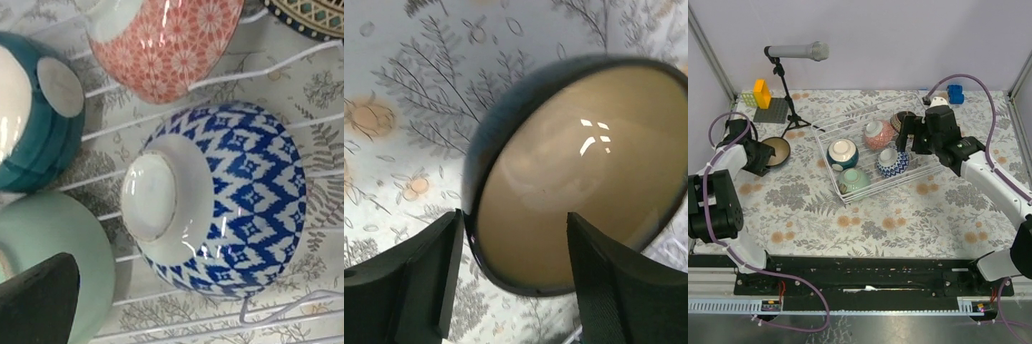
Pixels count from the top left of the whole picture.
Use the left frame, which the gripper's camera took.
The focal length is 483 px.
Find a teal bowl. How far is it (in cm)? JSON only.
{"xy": [2, 115], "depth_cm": 29.6}
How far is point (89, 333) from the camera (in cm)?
32.4
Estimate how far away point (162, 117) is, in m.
0.356
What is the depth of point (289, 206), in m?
0.241
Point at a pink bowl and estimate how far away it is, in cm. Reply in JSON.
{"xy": [170, 14], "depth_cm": 24.1}
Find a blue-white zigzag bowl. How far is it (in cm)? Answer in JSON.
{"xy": [230, 198], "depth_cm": 23.1}
